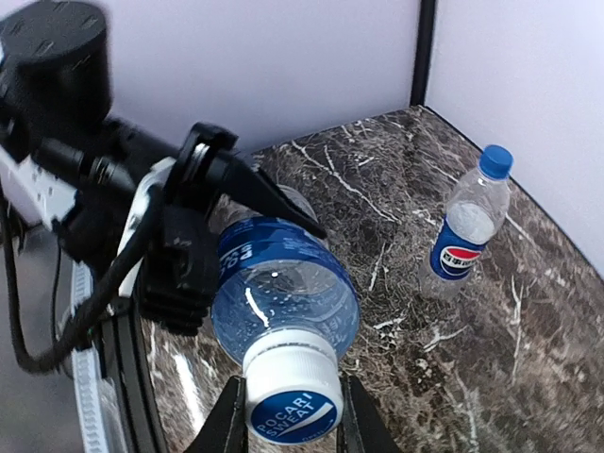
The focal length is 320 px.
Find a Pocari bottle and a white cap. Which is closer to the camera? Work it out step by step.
Pocari bottle: at (286, 306), depth ≈ 12.3 cm
White cap: at (294, 401), depth ≈ 7.9 cm
Comparison: 7.9 < 12.3
Answer: white cap
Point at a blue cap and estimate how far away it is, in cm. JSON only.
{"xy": [495, 162], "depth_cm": 23.9}
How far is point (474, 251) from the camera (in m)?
0.305
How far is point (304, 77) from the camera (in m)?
0.619
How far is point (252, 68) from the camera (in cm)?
56.1
